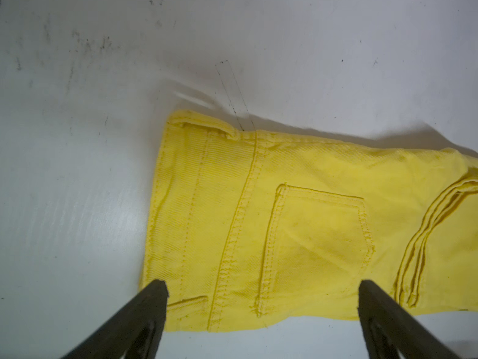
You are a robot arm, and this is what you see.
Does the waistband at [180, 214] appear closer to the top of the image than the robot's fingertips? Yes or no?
Yes.
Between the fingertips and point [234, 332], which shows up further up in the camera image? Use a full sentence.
In the camera image, the fingertips appear further up.
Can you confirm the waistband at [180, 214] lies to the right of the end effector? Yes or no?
No.
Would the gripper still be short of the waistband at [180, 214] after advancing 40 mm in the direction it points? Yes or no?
Yes.
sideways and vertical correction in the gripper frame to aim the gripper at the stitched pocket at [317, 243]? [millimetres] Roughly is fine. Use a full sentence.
The sideways and vertical offset from the gripper's axis to the stitched pocket at [317, 243] is 56 mm right and 69 mm down.
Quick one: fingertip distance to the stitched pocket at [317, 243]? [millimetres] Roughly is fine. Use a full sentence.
The straight-line distance between the gripper tips and the stitched pocket at [317, 243] is 133 mm.
